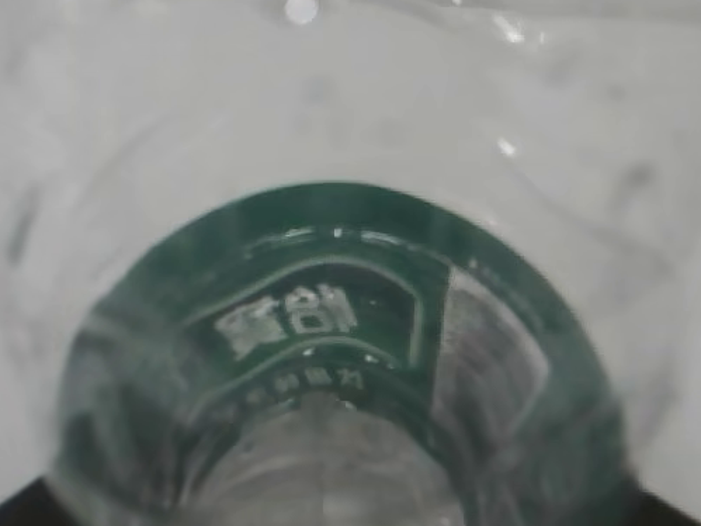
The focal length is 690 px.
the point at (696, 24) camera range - 14.0 inches
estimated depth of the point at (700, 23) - 14.0 inches
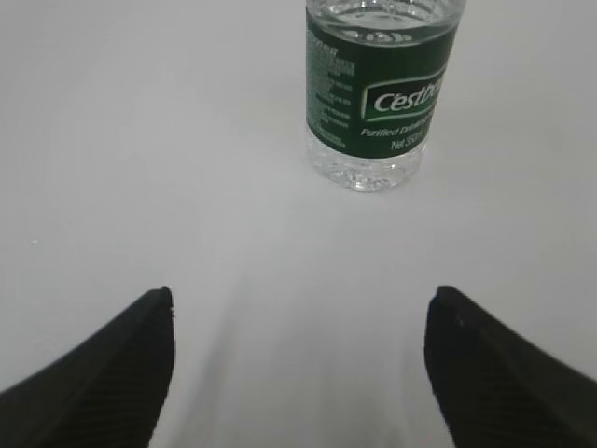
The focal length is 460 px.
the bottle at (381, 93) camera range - 6.9 inches
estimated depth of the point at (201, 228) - 8.3 inches
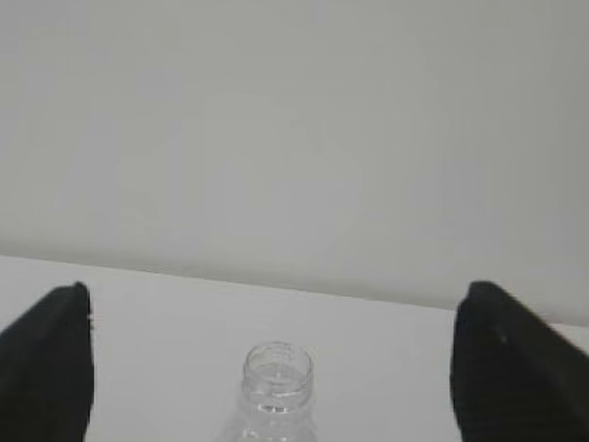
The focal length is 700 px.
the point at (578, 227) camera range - 24.1 inches
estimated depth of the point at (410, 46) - 21.4 inches
